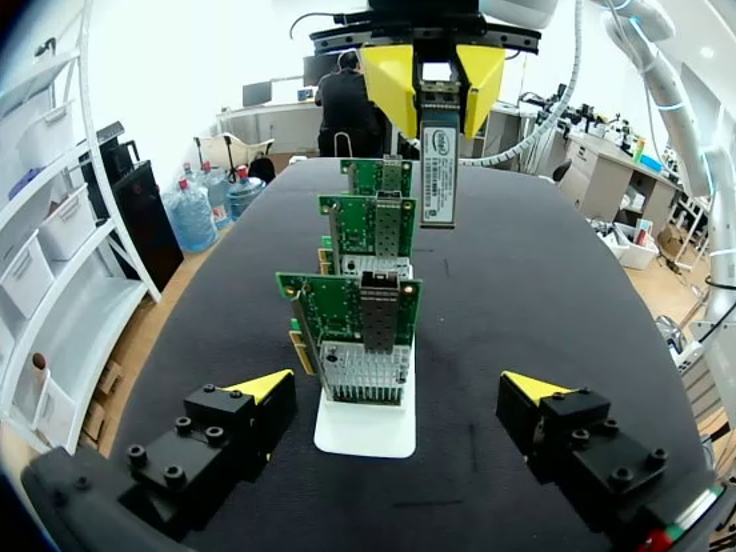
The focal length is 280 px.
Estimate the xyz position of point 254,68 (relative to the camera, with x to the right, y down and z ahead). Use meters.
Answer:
(-1.348, -2.287, 2.316)

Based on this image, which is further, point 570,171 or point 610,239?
point 570,171

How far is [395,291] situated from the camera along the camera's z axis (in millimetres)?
115

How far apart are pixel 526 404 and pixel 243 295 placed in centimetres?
32.2

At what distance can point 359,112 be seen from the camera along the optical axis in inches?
63.34

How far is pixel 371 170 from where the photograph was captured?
0.236m

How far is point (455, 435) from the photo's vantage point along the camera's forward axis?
0.644 feet

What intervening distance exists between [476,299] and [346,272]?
0.179 meters

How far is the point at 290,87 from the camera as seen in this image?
2491 millimetres

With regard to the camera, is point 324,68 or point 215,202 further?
point 324,68

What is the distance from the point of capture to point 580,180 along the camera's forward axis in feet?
4.749

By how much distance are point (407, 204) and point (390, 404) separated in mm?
143

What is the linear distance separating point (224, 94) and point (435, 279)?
9.955 feet

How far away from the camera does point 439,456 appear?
0.604 feet

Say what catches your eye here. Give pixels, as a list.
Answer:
- silver optical module [439, 159]

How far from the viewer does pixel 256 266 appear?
0.363 m

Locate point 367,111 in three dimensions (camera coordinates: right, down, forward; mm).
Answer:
(-27, -1077, 1616)

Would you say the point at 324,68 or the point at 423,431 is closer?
the point at 423,431
